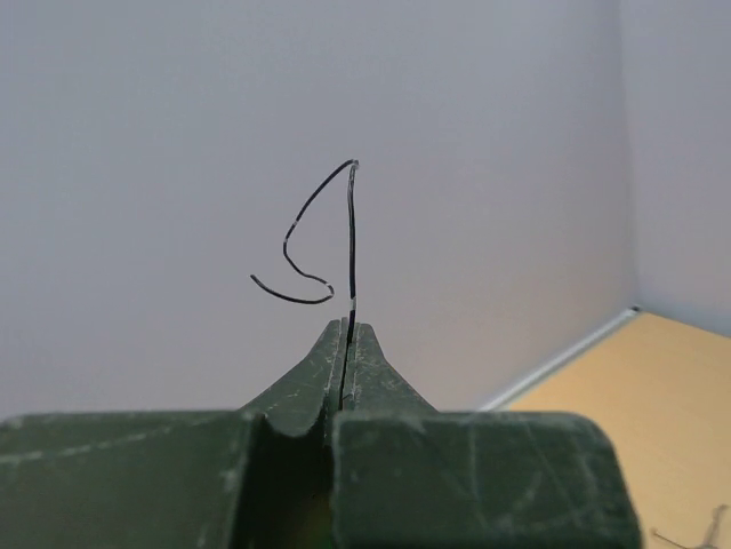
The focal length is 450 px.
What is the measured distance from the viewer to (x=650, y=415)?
0.736 metres

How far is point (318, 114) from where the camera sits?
1.899ft

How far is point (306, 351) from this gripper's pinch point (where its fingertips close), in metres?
0.538

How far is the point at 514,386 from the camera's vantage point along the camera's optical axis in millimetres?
886

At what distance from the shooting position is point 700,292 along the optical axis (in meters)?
0.868

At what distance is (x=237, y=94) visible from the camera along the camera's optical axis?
525 millimetres

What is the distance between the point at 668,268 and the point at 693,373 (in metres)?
0.228

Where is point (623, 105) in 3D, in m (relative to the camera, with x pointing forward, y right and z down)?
(0.829, 0.477, -0.328)

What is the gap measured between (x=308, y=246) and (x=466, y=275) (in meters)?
0.290

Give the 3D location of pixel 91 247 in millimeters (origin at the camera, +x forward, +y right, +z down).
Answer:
(506, -316, -38)

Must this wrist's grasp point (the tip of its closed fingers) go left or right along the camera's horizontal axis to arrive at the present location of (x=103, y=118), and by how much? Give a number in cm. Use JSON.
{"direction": "left", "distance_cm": 27.7}

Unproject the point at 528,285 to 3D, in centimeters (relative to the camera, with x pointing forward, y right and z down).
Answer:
(84.2, 30.1, 0.8)

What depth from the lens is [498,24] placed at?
66.3cm

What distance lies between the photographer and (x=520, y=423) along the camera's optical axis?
0.034 metres

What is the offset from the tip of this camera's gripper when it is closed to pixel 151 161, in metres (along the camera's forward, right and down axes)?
(0.356, -0.242, -0.152)

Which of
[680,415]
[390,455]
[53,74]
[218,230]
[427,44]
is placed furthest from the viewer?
[680,415]

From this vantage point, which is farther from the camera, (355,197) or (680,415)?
(680,415)

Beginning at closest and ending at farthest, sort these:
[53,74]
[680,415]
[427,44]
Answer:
1. [53,74]
2. [427,44]
3. [680,415]

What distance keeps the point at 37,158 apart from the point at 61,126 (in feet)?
0.135

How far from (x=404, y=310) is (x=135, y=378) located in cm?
40.2

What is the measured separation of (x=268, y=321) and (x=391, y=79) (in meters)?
0.376

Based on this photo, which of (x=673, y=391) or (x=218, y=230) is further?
(x=673, y=391)

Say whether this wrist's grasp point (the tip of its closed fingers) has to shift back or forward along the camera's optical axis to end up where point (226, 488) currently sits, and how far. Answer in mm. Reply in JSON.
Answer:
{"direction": "back", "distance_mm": 116}

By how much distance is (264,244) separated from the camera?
0.602 m

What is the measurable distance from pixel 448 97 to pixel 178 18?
372mm

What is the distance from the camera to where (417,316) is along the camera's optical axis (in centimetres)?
74.7

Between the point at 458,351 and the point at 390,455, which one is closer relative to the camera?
the point at 390,455
